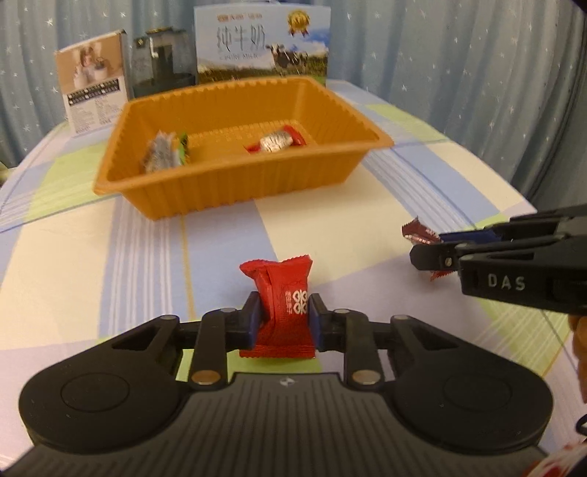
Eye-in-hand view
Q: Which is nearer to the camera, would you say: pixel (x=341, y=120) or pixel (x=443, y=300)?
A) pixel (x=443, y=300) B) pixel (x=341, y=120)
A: A
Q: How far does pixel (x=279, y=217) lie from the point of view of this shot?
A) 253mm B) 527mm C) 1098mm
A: A
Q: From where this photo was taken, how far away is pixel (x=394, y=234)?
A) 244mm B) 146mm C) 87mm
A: A
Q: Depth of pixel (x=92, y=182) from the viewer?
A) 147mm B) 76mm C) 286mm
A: C
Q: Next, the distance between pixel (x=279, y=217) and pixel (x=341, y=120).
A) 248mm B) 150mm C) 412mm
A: B
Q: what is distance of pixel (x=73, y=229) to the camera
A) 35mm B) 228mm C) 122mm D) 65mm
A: B
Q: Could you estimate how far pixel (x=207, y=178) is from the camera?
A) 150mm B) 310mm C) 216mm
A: C
